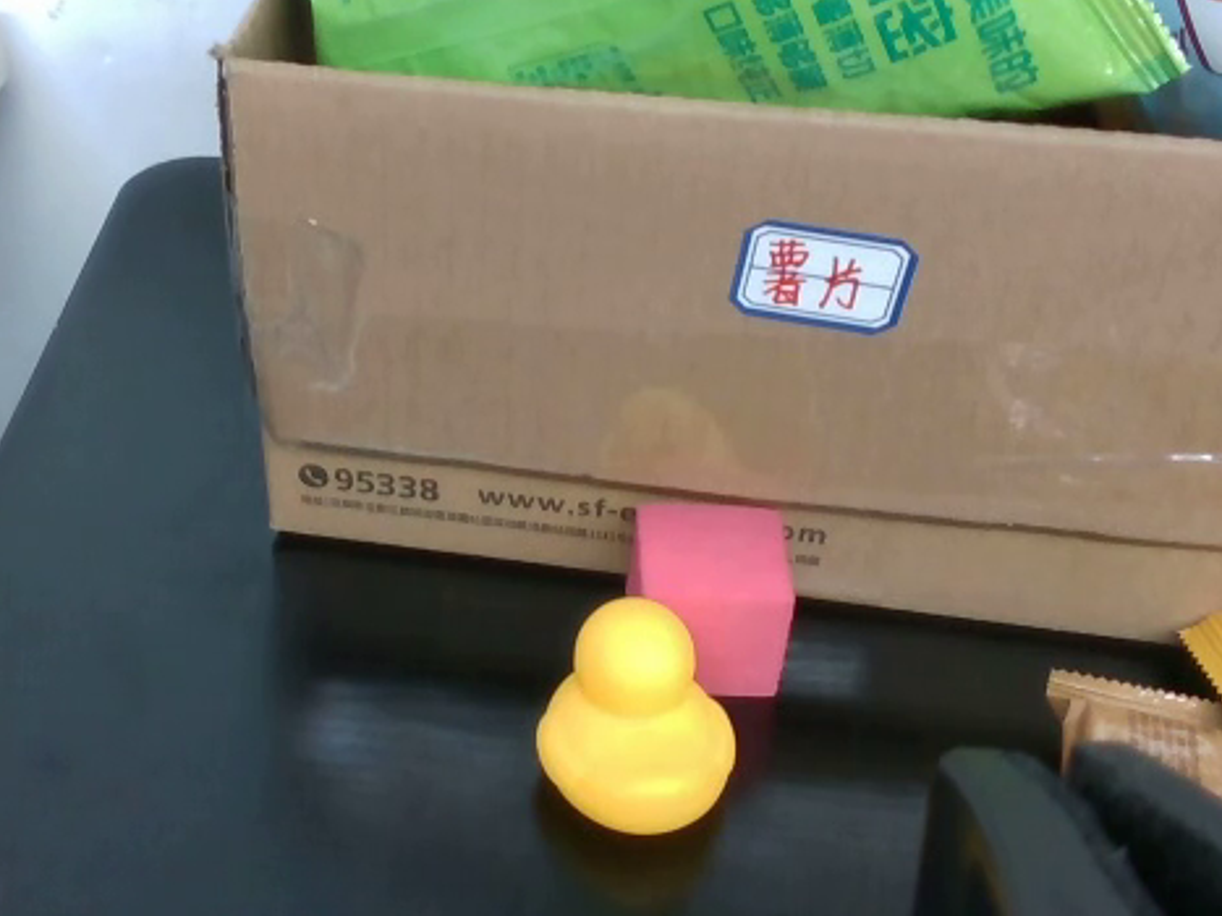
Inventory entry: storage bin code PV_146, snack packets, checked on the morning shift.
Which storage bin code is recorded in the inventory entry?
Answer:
The recorded storage bin code is PV_146.
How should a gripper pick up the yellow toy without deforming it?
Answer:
Grip its body gently
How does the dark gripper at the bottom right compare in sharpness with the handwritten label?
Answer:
The gripper looks blurrier than the label.
How broad is the yellow rubber duck near (639,718) (m)?
Answer:
0.044
What depth does the camera see the yellow rubber duck near (639,718) at (m)?
Answer:
0.368
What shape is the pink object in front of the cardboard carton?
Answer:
The pink object is shaped like a cube.
